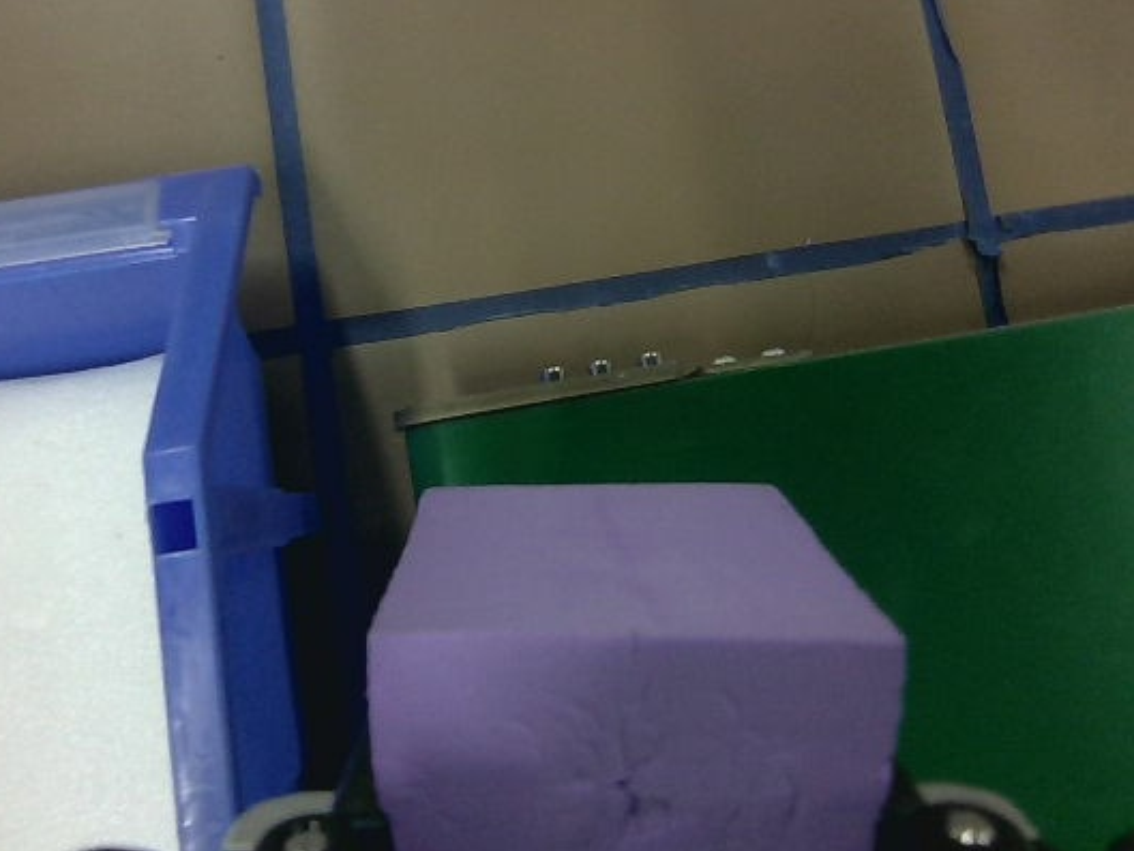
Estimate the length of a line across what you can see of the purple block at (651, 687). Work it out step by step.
Physical size ≈ 6.1 cm
Opposite edges: (367, 687), (903, 687)
Apparent size = 903 - 367 = 536 px
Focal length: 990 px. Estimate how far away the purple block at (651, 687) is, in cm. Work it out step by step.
Distance = focal length · physical size / apparent size = 990 · 6.1 / 536 = 11.3 cm
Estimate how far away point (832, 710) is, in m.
0.11
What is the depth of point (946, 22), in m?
0.33
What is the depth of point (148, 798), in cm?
27.6
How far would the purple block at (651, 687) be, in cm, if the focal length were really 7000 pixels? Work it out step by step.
Distance = focal length · physical size / apparent size = 7000 · 6.1 / 536 = 79.7 cm
